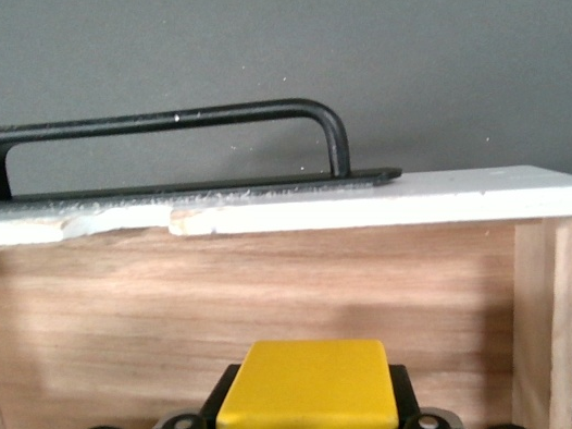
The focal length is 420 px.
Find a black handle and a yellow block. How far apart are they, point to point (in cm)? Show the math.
Black handle: pixel (0, 138), depth ≈ 17.4 cm
Yellow block: pixel (307, 418), depth ≈ 10.4 cm
Gap in the image plane ≈ 15.9 cm
Depth gap = 17.4 - 10.4 = 7.0 cm
Distance = √(gap in the image plane² + depth gap²) = √(15.9² + 7.0²) = 17.4 cm
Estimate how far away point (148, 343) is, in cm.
22.8
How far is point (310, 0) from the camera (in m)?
0.284
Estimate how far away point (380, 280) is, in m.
0.206
